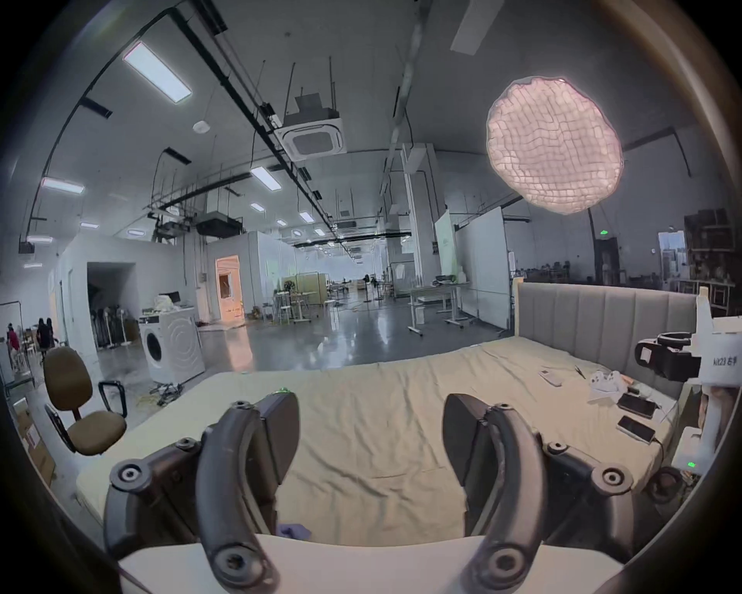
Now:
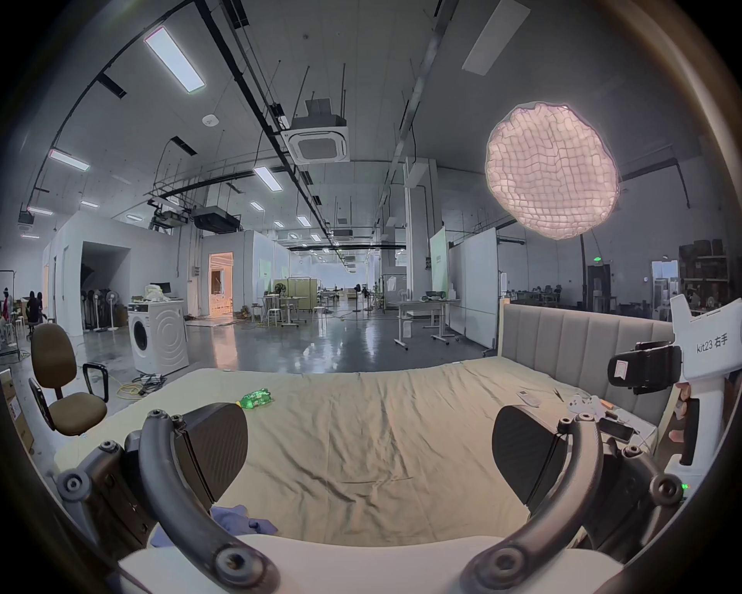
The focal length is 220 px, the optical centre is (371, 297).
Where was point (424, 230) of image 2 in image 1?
[428, 215]
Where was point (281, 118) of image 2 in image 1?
[272, 117]
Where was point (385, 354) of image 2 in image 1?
[399, 343]
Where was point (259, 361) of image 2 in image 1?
[275, 359]
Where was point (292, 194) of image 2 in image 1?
[292, 191]
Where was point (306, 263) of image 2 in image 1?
[312, 259]
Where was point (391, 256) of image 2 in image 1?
[397, 243]
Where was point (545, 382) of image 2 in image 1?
[565, 360]
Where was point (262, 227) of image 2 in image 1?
[265, 227]
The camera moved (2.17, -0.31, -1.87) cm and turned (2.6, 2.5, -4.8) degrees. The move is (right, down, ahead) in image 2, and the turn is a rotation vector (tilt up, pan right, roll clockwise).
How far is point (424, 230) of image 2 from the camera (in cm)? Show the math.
Match in image 1: (428, 215)
Lens distortion: small
With the camera's turn undone = (428, 215) rotated by (-2.6, -2.5, 4.8) degrees = (423, 231)
Shift in x = 423 - 424 = -1 px, too small to triangulate
Depth ≈ 643.2 cm
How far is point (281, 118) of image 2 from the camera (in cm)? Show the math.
Match in image 1: (272, 117)
Lens distortion: too large to triangulate
Depth ≈ 401.4 cm
